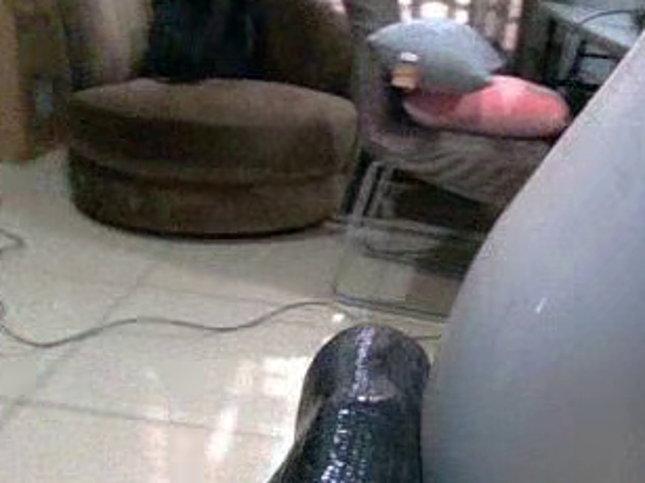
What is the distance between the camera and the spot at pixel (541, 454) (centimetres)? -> 6.1 centimetres
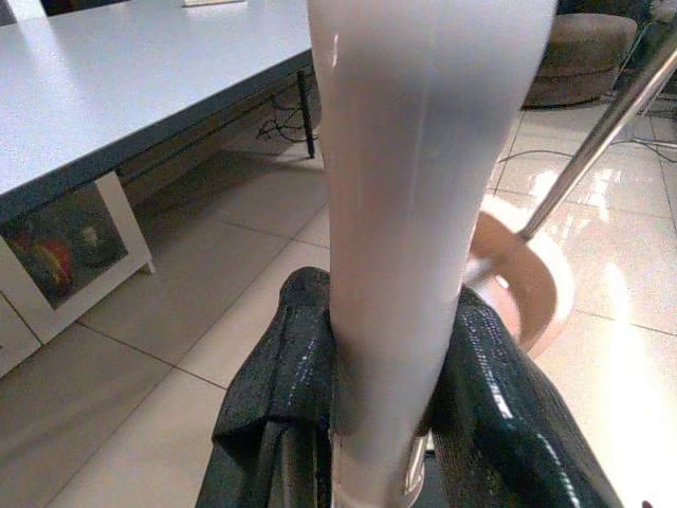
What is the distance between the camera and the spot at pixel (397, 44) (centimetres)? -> 6.3 centimetres
